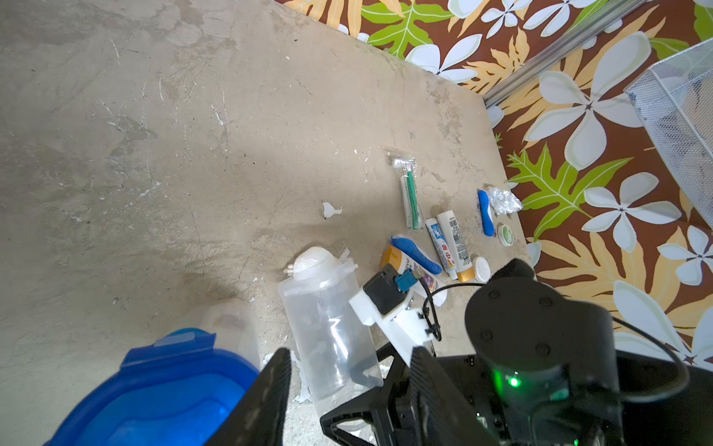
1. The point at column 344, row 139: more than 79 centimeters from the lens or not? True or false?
False.
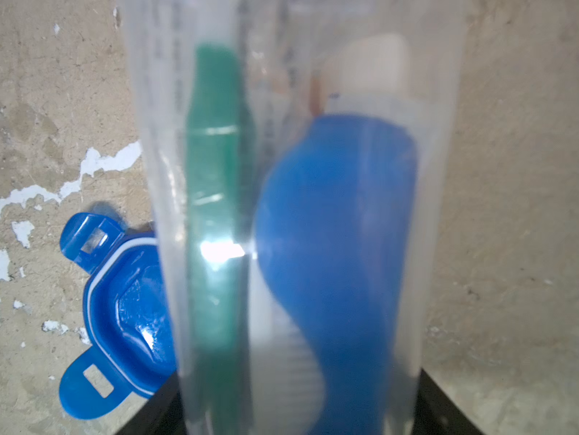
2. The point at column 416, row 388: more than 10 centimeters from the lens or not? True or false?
False.
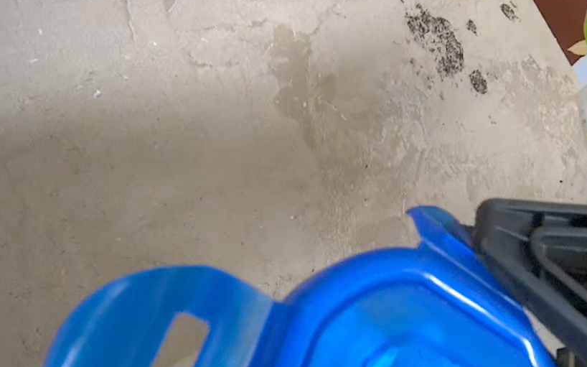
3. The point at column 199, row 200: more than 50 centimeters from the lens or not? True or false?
False.
